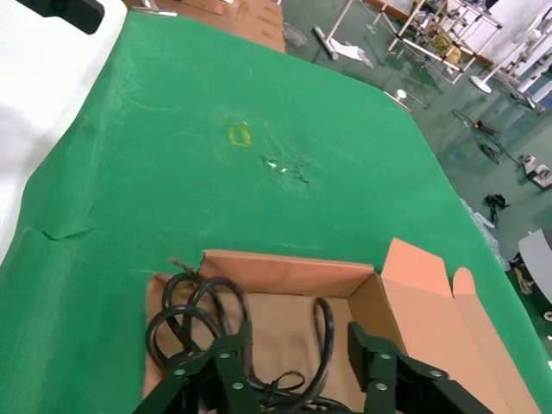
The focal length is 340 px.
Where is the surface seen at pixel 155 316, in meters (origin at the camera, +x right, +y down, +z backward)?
(-0.090, 0.079, -0.247)

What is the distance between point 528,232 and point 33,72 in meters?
3.037

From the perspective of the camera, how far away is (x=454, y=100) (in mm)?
3860

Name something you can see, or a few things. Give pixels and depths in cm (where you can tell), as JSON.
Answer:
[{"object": "box", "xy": [285, 272], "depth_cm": 31.1}, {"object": "cable", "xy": [185, 320]}]

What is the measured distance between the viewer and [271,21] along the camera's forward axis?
1764mm

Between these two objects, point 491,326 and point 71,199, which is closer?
point 71,199

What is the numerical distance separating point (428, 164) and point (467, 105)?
157.09 inches

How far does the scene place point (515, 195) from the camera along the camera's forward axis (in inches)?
112.07

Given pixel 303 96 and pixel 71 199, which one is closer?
pixel 71 199

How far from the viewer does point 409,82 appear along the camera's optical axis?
11.801 feet

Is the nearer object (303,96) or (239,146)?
(239,146)

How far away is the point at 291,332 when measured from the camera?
1.046 ft

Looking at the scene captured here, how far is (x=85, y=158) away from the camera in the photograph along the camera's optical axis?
30.2cm

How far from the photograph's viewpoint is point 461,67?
4305 millimetres

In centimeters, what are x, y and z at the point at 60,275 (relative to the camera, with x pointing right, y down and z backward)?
(-15.7, 4.8, -24.2)

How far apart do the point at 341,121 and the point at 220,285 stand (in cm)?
42.9

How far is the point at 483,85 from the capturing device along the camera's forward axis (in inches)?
187.54

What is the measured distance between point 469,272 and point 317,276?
27.7 cm
